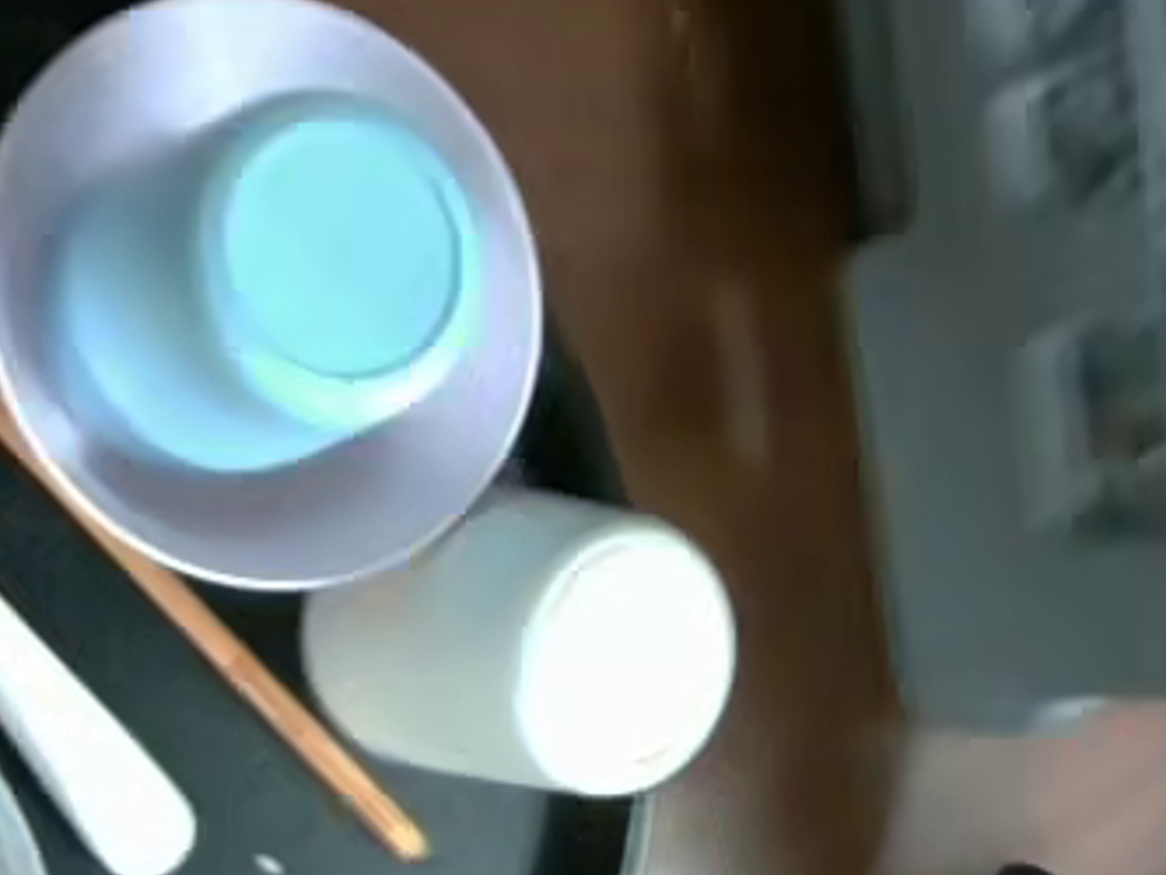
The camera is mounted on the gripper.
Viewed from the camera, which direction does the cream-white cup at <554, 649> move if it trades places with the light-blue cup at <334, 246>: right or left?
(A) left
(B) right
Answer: (A) left
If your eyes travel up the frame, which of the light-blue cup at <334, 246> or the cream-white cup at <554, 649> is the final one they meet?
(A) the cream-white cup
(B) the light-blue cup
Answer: (B) the light-blue cup
